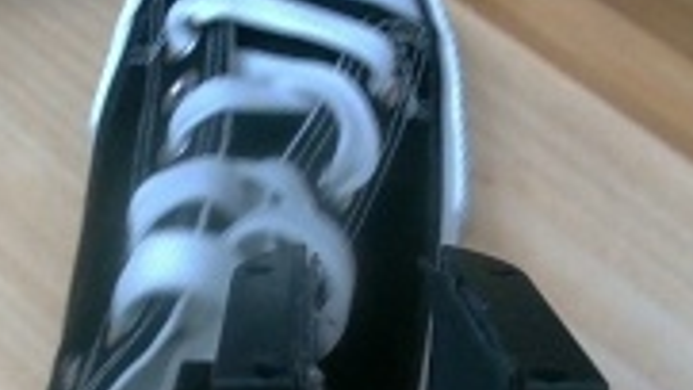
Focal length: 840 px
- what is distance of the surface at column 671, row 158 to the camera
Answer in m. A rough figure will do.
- About 0.24 m
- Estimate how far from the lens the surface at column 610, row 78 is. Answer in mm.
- About 244 mm
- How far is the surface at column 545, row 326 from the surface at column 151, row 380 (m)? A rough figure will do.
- About 0.06 m
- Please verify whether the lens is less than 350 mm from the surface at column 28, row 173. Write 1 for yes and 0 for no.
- 1
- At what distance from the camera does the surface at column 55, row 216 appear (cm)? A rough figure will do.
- About 21 cm
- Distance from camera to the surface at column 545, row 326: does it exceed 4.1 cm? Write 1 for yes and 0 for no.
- 1
